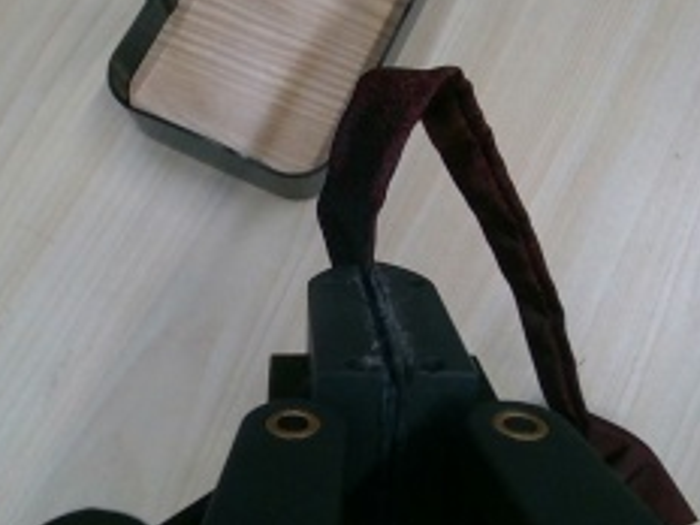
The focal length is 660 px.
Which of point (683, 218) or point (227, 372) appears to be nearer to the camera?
point (227, 372)

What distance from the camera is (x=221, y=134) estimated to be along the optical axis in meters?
0.269

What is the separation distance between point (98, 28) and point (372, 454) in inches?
10.69

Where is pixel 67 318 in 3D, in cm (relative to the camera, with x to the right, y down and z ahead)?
(-11.5, 2.3, 25.9)

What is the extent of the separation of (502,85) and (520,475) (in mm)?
248

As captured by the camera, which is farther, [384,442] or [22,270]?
[22,270]

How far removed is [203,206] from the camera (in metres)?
0.272

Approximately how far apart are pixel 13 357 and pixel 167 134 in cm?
11.0

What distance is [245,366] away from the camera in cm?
25.7

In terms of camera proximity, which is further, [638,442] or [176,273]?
[176,273]

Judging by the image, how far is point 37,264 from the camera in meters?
0.264

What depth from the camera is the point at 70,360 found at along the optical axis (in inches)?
10.04

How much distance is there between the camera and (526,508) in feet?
0.201

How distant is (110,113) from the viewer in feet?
0.920

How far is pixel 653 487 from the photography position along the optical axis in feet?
0.764

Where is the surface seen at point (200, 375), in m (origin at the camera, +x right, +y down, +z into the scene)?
(-0.059, 0.045, 0.256)

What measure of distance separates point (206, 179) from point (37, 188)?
7.3cm

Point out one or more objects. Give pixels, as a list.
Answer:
- maroon strap (484,179)
